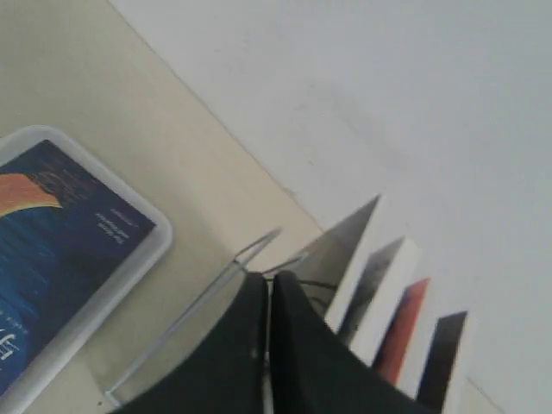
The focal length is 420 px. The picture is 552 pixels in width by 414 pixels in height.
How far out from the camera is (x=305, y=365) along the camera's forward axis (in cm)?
7.3

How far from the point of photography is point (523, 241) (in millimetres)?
476

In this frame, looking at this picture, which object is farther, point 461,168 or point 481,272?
point 481,272

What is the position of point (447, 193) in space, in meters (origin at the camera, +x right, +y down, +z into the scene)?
(0.200, 0.005, 0.496)

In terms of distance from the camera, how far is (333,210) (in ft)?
1.933

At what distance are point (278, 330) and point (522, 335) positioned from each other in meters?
0.551

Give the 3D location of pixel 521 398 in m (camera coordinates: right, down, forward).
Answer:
(0.332, 0.281, 0.576)

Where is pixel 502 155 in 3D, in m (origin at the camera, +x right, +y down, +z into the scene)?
(0.237, -0.035, 0.446)

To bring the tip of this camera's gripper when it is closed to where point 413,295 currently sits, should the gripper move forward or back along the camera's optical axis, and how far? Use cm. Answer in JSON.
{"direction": "forward", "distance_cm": 20.0}

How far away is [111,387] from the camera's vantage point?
364mm

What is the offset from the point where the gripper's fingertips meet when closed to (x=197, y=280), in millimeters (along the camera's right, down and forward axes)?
(-83, 67, 342)

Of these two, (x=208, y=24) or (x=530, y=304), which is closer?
(x=530, y=304)

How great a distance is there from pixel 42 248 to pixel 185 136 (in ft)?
0.782

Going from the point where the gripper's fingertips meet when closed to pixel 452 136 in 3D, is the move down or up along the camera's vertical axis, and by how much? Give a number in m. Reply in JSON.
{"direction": "up", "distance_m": 0.089}

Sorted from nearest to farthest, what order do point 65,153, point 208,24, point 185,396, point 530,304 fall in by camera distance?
point 185,396 → point 65,153 → point 530,304 → point 208,24

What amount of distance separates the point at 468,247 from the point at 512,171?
0.368 feet

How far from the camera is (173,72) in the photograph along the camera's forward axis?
2.063ft

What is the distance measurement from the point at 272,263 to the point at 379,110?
0.225 meters

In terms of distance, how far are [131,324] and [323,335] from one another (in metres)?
0.361

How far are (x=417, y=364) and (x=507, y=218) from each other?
27.3cm

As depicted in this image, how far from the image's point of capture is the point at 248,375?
2.72 inches

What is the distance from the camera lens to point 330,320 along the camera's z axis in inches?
10.00

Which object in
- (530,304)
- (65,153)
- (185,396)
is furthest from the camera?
(530,304)

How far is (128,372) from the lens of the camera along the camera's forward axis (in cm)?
37.7

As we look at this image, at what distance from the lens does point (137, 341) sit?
1.296 feet

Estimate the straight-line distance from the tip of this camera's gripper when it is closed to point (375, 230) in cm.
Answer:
22.1

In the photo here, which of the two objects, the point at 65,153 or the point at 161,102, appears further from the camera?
the point at 161,102
